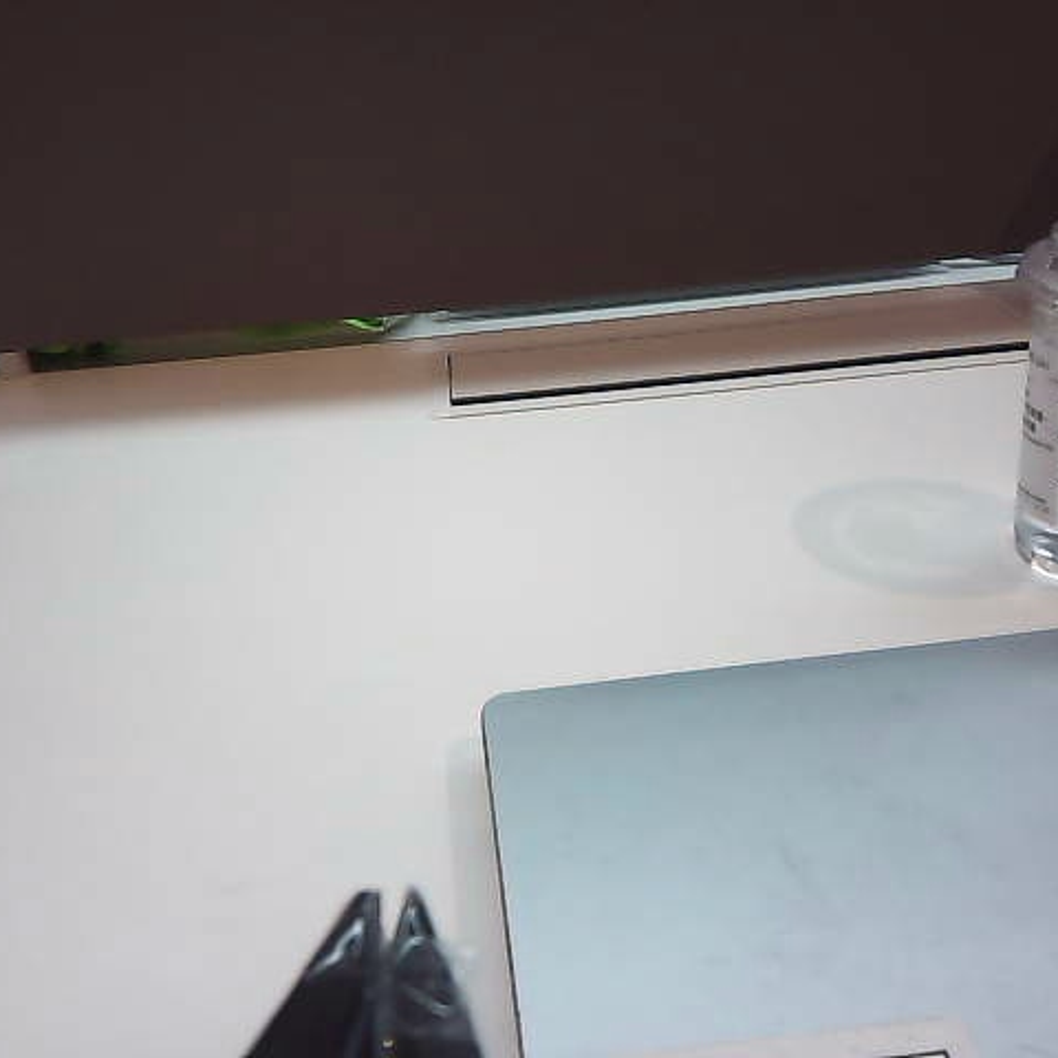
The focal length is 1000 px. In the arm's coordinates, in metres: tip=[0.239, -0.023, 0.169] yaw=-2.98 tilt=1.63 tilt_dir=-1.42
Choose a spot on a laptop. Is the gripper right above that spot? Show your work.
Laptop: pixel (887, 854)
Spot straight below the gripper: below the image
Gap right in the image ≈ 0.100 m
Gap up in the image ≈ 0.132 m
Image right, in the arm's axes = (cos(yaw), sin(yaw)) = (cos(-2.98), sin(-2.98)) = (-0.987, -0.161)
Image up, in the arm's axes = (-sin(yaw), cos(yaw)) = (0.161, -0.987)
Move = gap right · image right + gap up · image up = 0.100 · (-0.987, -0.161) + 0.132 · (0.161, -0.987) = (-0.077, -0.146) m
New position = tip + move = (0.239, -0.023) + (-0.077, -0.146) = (0.162, -0.169) m
Length of the move = √((-0.077)² + (-0.146)²) = 0.165 m
Lined up (within 0.02 m)? 0.165 ≥ 0.02, so no
